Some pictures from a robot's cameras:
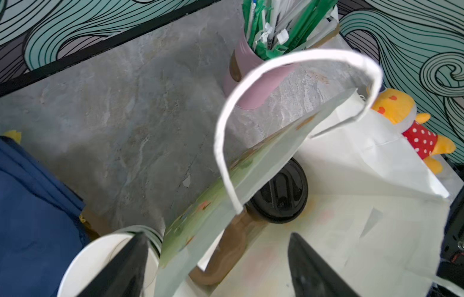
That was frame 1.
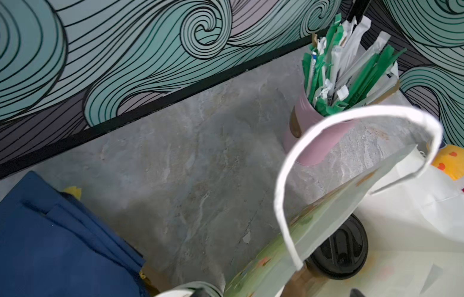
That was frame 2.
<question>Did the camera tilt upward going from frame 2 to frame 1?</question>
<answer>no</answer>
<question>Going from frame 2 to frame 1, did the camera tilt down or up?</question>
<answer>down</answer>
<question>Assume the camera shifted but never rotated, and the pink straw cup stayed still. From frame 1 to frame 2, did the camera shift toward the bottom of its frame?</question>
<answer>no</answer>
